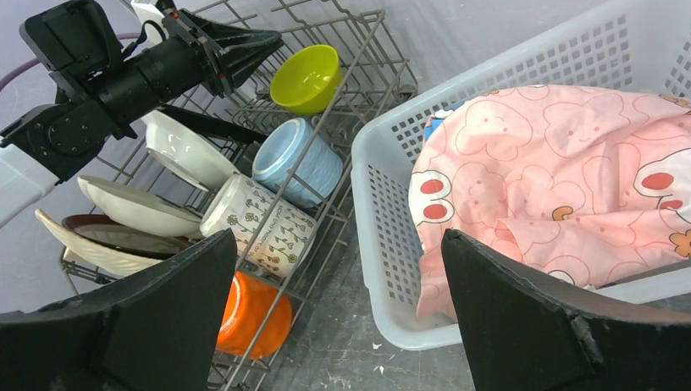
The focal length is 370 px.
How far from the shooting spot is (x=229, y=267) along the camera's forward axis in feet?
0.46

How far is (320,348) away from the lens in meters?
0.44

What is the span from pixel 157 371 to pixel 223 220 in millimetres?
330

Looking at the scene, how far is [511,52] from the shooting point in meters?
0.38

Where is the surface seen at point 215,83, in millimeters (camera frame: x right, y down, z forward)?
(-149, -128, 415)

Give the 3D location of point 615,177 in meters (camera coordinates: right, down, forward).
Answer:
(0.236, -0.016, 0.320)

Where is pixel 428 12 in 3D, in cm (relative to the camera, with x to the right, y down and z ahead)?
(10.5, -23.2, 46.3)

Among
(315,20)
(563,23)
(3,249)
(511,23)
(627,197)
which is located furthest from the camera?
(3,249)

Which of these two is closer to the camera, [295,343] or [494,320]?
[494,320]

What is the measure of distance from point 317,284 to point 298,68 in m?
0.30

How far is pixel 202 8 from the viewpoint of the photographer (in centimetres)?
62.4

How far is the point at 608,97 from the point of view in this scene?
0.33 metres

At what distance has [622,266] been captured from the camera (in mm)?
284

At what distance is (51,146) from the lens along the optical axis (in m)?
0.33

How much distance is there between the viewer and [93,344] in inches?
2.52

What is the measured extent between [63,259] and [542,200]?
0.71 meters

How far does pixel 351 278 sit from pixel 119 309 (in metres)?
0.41

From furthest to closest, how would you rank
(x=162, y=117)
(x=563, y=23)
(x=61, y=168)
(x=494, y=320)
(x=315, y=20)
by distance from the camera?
(x=315, y=20) > (x=162, y=117) > (x=563, y=23) > (x=61, y=168) > (x=494, y=320)

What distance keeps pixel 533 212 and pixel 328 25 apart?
1.214ft

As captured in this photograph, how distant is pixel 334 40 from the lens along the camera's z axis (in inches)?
21.32

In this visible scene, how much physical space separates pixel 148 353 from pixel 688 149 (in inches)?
15.01

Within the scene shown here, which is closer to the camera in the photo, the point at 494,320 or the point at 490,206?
the point at 494,320

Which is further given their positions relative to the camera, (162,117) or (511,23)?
(162,117)
